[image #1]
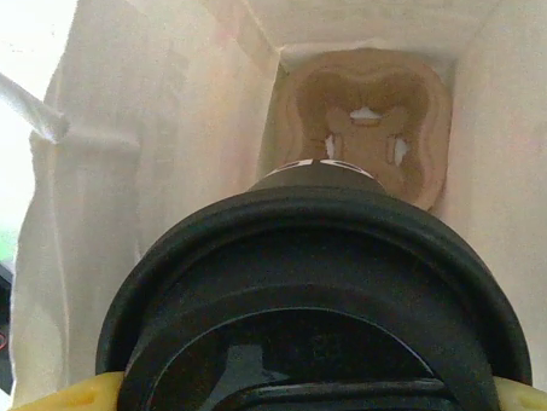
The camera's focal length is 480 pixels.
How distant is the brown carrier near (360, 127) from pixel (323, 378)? 256 millimetres.
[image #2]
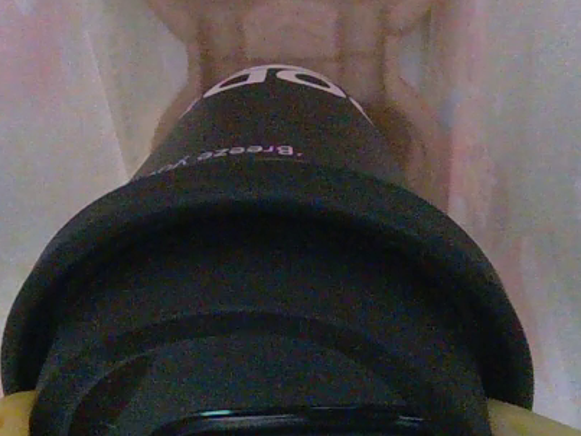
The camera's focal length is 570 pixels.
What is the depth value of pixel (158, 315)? 69 millimetres.
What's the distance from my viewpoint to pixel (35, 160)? 248 millimetres.
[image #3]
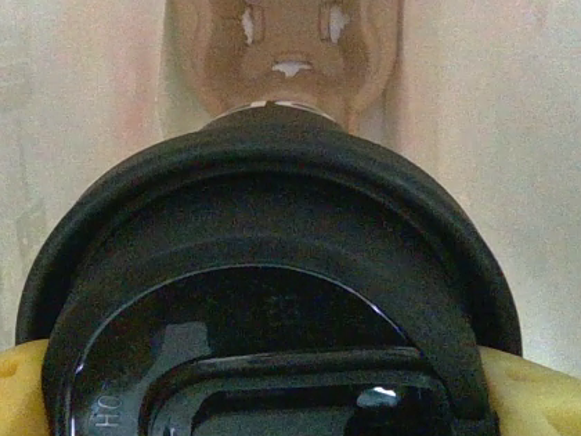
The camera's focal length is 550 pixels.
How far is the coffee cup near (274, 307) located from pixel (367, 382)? 17 millimetres.
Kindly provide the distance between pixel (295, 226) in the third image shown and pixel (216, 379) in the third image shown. 25 millimetres.
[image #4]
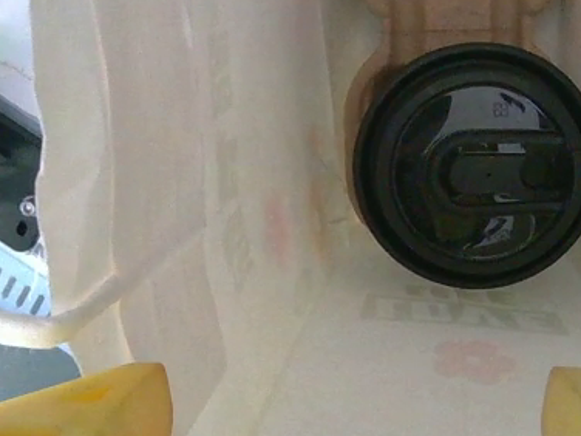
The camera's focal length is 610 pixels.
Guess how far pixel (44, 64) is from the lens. 88 millimetres.
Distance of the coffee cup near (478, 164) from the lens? 198 millimetres.
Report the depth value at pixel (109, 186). 101 millimetres.
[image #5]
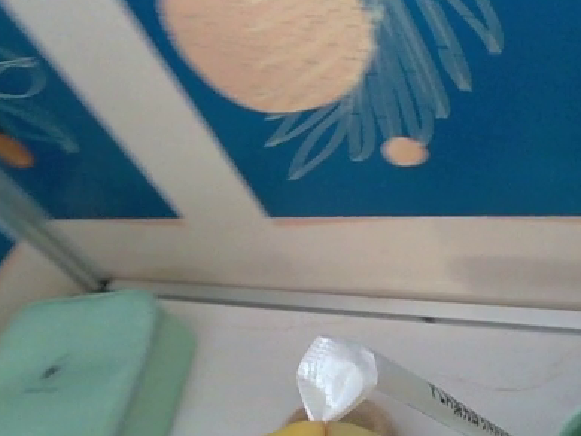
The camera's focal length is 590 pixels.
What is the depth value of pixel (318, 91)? 488 millimetres.
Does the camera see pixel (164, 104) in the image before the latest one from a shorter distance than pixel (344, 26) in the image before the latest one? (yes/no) Yes.
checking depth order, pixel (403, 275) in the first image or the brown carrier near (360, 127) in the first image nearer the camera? Pixel (403, 275) in the first image.
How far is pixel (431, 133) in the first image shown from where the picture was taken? 287 millimetres.
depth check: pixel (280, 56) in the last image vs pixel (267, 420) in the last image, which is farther Pixel (267, 420) in the last image.
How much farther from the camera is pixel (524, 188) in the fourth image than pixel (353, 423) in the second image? 124 millimetres.
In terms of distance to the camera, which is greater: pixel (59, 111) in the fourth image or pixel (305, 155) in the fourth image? Pixel (305, 155) in the fourth image.
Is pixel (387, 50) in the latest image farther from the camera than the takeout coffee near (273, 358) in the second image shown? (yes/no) Yes.
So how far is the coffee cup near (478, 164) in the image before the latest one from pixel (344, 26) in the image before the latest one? 140 millimetres.
